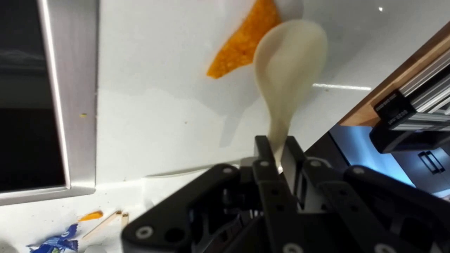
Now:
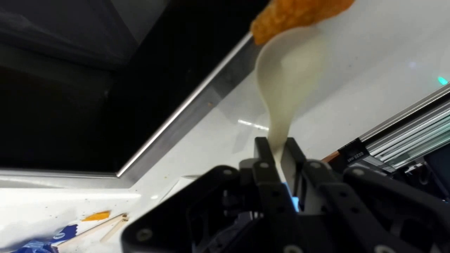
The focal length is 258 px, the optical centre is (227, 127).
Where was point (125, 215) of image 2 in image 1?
[119, 212]
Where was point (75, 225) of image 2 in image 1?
[76, 225]
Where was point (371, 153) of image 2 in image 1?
[419, 109]
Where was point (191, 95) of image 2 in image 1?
[56, 110]
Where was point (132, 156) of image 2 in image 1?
[63, 169]
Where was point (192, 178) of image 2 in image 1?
[155, 176]
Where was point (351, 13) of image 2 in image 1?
out of view
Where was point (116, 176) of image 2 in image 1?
[66, 187]
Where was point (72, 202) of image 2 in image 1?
[53, 210]
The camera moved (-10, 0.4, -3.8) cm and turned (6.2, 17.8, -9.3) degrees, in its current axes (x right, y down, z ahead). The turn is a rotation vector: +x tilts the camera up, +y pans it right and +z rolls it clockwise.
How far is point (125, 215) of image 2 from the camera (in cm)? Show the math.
In image 1: (119, 212)
Lens distortion: small
Without the rotation = (119, 212) rotated by (-6.2, -17.8, 9.3) degrees = (-22, 236)
Shift in x = -22 − 125 = -147 px
Pixels from centre = -22 − 227 = -249 px
Depth = (focal length × move right − pixels from centre × move ahead) / shift = (258 × (-10) − (-249) × (-3.8)) / (-147) = (-2580 − 946.2) / (-147) = -3526.2 / (-147) = 24.0 cm
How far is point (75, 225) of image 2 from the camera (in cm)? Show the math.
In image 1: (76, 225)
Lens distortion: small
Without the rotation = (76, 225) rotated by (-6.2, -17.8, 9.3) degrees = (-99, 252)
Shift in x = -99 − 75 = -174 px
Pixels from centre = -99 − 227 = -326 px
Depth = (focal length × move right − pixels from centre × move ahead) / shift = (258 × (-10) − (-326) × (-3.8)) / (-174) = (-2580 − 1238.8) / (-174) = -3818.8 / (-174) = 21.9 cm
